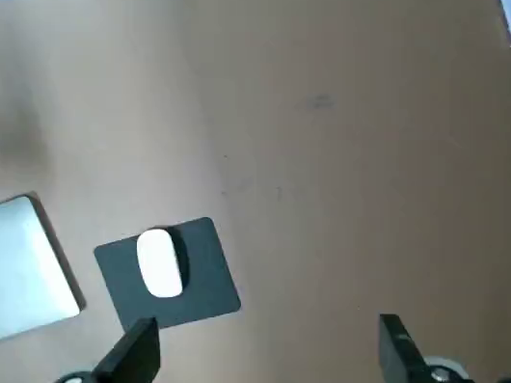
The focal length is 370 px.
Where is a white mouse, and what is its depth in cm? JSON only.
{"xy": [157, 256], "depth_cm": 57.7}
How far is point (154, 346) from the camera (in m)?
0.137
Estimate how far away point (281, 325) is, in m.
0.604
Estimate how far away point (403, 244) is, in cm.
56.7
